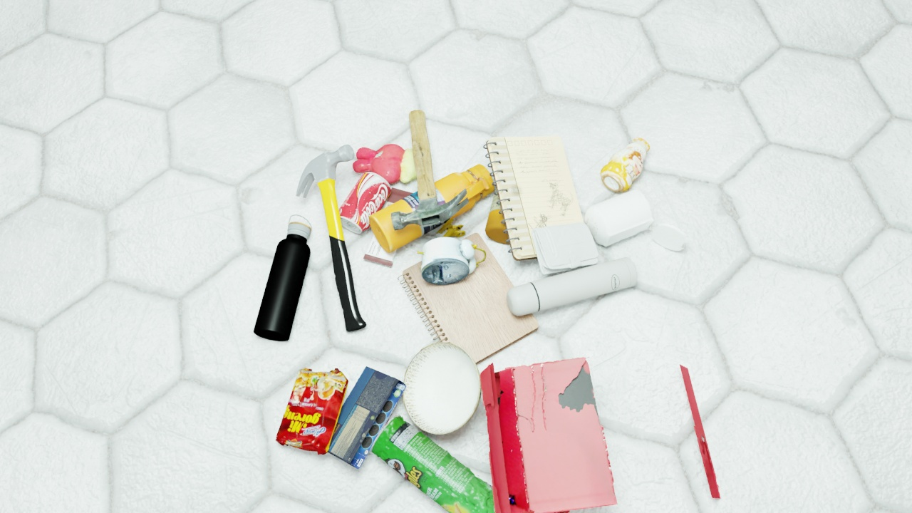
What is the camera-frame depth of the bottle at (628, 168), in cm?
122.1
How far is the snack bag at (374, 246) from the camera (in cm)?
121.4
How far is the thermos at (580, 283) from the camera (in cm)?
111.6
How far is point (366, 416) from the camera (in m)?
1.033
